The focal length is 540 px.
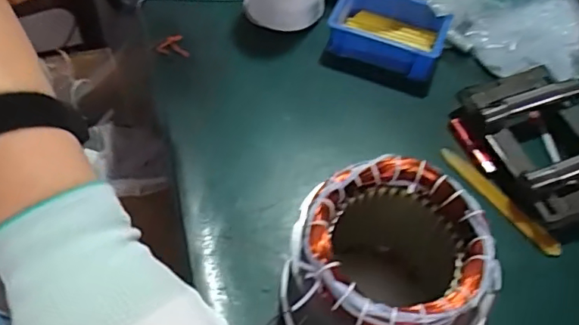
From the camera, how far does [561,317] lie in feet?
1.839

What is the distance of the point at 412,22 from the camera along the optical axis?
2.351 feet

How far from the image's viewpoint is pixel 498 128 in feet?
2.041

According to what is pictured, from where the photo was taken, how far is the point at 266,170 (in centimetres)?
62.9

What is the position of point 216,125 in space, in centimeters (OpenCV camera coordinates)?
(-9.0, -4.6, 66.3)

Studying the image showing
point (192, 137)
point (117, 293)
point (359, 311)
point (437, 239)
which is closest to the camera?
point (117, 293)

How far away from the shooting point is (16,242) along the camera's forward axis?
0.757 feet

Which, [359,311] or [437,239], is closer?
[359,311]

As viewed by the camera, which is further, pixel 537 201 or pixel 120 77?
pixel 120 77

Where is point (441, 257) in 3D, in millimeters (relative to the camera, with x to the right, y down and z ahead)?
(147, 92, 524)

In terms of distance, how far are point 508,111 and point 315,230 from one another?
336mm

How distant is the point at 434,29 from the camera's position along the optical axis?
0.713 metres

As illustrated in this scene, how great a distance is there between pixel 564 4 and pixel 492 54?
4.95 inches

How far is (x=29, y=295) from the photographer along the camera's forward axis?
0.227 metres

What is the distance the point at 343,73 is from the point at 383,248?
26.2cm

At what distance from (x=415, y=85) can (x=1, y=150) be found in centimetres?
53.5

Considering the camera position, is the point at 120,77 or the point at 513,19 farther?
the point at 120,77

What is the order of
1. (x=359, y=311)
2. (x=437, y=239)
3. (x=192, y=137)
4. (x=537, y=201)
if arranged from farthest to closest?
(x=192, y=137), (x=537, y=201), (x=437, y=239), (x=359, y=311)

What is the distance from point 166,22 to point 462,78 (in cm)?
40.5

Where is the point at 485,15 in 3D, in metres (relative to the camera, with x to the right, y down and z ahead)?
(0.252, -0.189, 0.697)

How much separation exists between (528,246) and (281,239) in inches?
10.45

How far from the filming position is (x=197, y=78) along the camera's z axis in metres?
0.699

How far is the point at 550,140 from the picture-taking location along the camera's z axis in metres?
0.662
